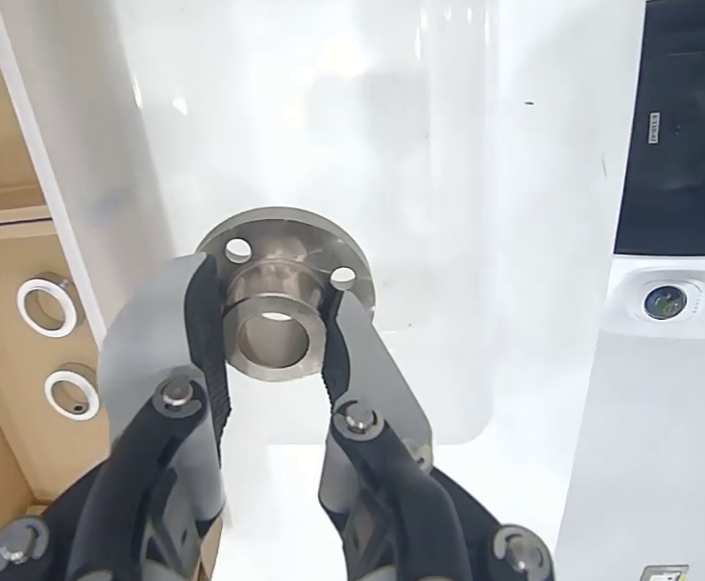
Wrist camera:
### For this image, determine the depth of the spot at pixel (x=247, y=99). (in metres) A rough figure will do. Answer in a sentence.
The estimated depth of the spot at pixel (x=247, y=99) from the camera is 0.26 m.

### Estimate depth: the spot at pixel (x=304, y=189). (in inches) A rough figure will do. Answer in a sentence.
The range from the camera to the spot at pixel (x=304, y=189) is 11 in.

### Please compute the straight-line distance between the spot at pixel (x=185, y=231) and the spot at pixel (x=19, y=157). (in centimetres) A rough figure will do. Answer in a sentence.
Measured in 3D, the distance from the spot at pixel (x=185, y=231) to the spot at pixel (x=19, y=157) is 13 cm.

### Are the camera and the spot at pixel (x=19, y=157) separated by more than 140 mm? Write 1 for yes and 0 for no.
1

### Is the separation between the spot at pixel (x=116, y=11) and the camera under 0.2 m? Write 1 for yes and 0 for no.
0

